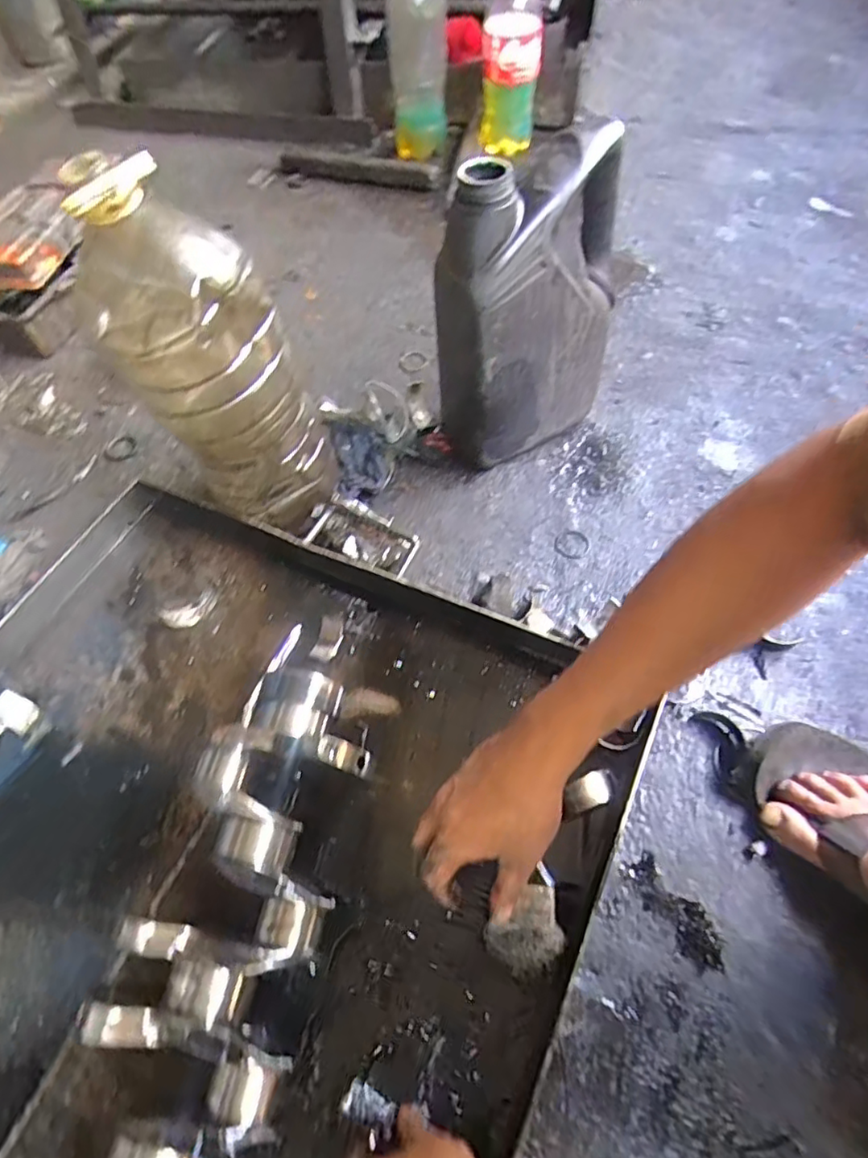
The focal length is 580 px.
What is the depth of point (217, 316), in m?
0.524
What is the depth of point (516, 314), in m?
0.632
